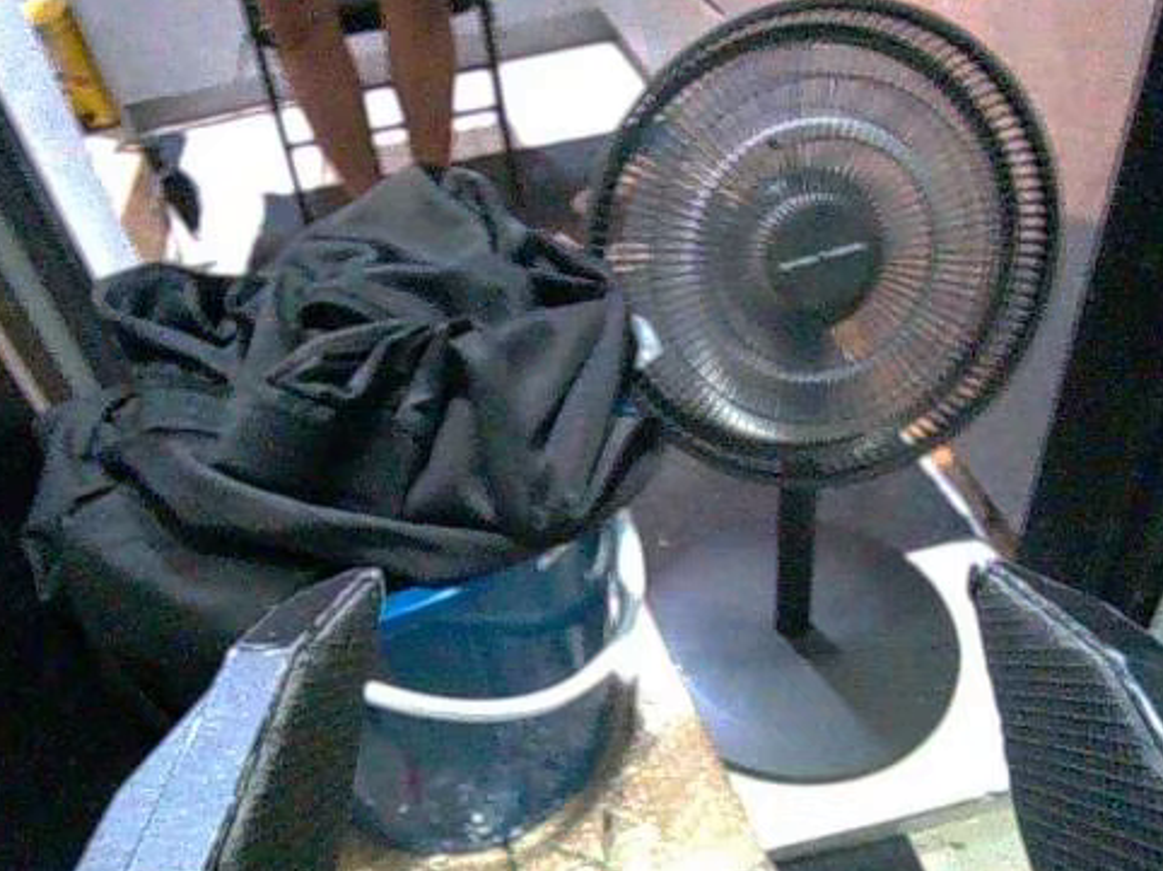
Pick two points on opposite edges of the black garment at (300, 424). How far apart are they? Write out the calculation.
Real size: about 32.5 cm
Edges: (26, 546), (611, 287)
Apparent size = sqrt((611 - 26)^2 + (546 - 287)^2) = 640 px
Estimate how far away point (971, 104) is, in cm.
64.4
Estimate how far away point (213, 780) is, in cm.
7.4
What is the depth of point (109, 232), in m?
1.359
